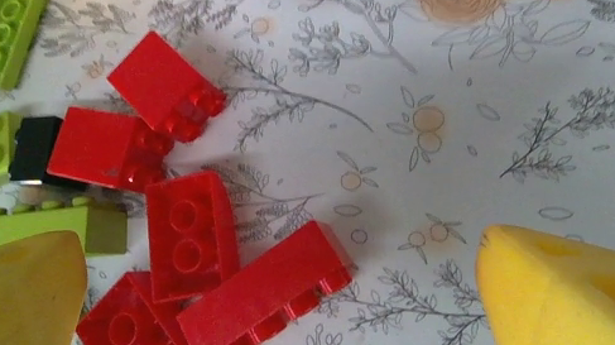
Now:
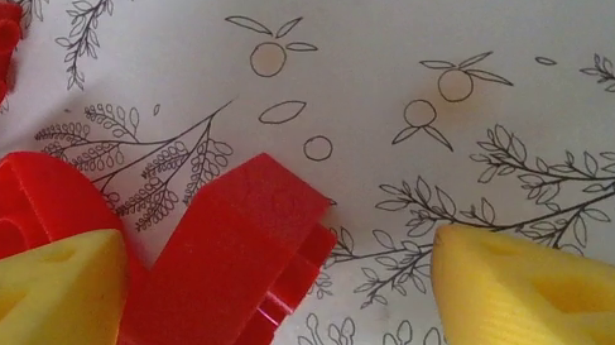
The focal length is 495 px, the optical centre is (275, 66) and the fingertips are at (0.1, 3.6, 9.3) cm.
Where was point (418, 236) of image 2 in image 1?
[393, 302]
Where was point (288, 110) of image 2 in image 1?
[351, 210]
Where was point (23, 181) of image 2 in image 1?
[212, 187]
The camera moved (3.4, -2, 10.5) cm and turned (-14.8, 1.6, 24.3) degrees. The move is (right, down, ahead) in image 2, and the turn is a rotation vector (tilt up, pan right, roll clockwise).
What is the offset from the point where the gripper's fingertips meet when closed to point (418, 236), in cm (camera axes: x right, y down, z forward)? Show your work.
Match in image 1: (393, 302)
Lens distortion: small
With the camera's turn undone = (393, 302) rotated by (14.8, -1.6, -24.3) degrees = (426, 102)
Disparity in y = 102 - 236 = -134 px
Pixels from centre = 102 - 66 = 36 px
Depth = (focal length * move down - pixels from centre * move ahead) / disparity = (495 * (-2) - 36 * 10.5) / (-134) = (-990 - 378) / (-134) = -1368 / (-134) = 10.2 cm
Right of the camera = (x - centre x) * depth / focal length = (418 - 275) * 10.2 / 495 = 2.9 cm
Down from the camera = (y - centre y) * depth / focal length = (236 - 66) * 10.2 / 495 = 3.5 cm
Offset = (right, down, depth) - fingertips = (2.9, 3.5, 10.2) - (0.1, 3.6, 9.3) = (2.8, -0.1, 0.9) cm
Is that point where the fingertips would close? maybe
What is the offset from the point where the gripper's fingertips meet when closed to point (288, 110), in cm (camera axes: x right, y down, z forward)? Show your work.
Match in image 1: (351, 210)
Lens distortion: small
With the camera's turn undone = (351, 210) rotated by (14.8, -1.6, -24.3) degrees = (359, 42)
Disparity in x = 359 - 288 = 71 px
Pixels from centre = 359 - 275 = 84 px
Depth = (focal length * move right - pixels from centre * move ahead) / disparity = (495 * 3.4 - 84 * 10.5) / 71 = (1683 - 882) / 71 = 801 / 71 = 11.3 cm
Right of the camera = (x - centre x) * depth / focal length = (288 - 275) * 11.3 / 495 = 0.3 cm
Down from the camera = (y - centre y) * depth / focal length = (110 - 66) * 11.3 / 495 = 1.0 cm
Offset = (right, down, depth) - fingertips = (0.3, 1.0, 11.3) - (0.1, 3.6, 9.3) = (0.2, -2.6, 2.0) cm
Is that point where the fingertips would close? no
